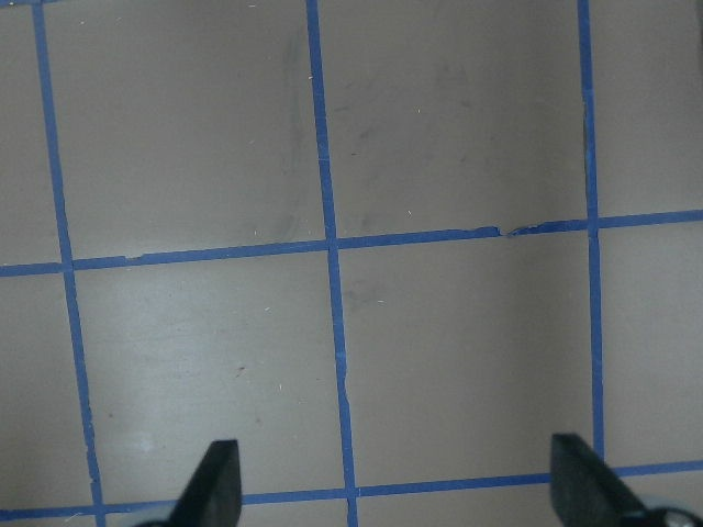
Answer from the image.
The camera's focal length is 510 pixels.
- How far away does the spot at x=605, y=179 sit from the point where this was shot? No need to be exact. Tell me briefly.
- The range from the camera to the spot at x=605, y=179 is 456 millimetres.
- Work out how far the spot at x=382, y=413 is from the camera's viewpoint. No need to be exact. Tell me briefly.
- Looking through the camera, the spot at x=382, y=413 is about 480 millimetres away.
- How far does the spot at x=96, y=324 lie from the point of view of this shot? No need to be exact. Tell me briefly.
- Looking through the camera, the spot at x=96, y=324 is about 473 millimetres away.
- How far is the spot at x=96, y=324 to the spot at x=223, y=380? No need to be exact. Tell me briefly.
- The real-world distance between the spot at x=96, y=324 and the spot at x=223, y=380 is approximately 129 millimetres.
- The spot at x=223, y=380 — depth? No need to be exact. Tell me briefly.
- The estimated depth of the spot at x=223, y=380 from the camera is 478 millimetres.
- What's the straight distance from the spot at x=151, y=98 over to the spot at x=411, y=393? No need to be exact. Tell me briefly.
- The Euclidean distance from the spot at x=151, y=98 to the spot at x=411, y=393 measures 357 millimetres.
